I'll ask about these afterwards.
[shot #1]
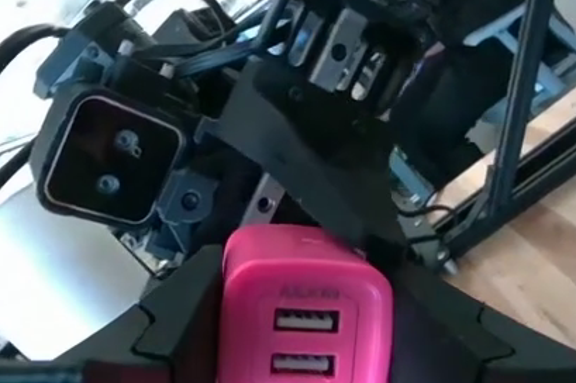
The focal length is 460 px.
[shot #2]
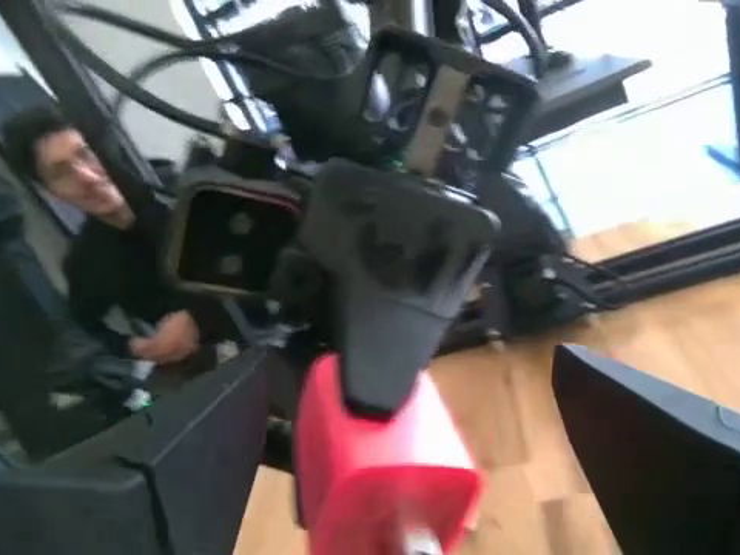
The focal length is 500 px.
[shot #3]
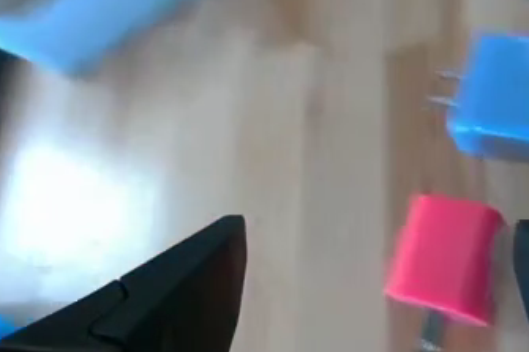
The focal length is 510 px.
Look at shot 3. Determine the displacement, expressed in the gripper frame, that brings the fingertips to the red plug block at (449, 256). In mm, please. Right: 29mm, then down: 35mm, then forward: 55mm.
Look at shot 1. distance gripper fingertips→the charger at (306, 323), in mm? 28mm.
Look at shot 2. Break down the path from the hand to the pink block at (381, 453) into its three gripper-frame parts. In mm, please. Left: 9mm, then down: 14mm, then back: 13mm.
